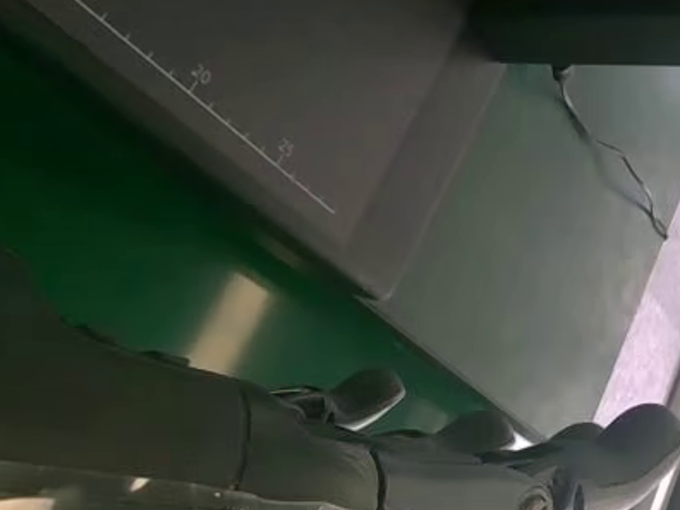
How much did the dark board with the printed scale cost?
I can't tell the board's price from a photo.
depth from camera for the surface at <565, 299>
Report lengths in centimeters.
56 cm
How far away does the surface at <655, 138> sit from the point where this was shot? Report lengths in centimeters.
61 cm
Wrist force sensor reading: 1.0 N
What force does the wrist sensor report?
The wrist force sensor reports 1.0 N.
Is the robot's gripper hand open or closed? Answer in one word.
Open
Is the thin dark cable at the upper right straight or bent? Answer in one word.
Bent
Quick one: depth of the platform at pixel <273, 43>? Report lengths in centimeters.
31 cm
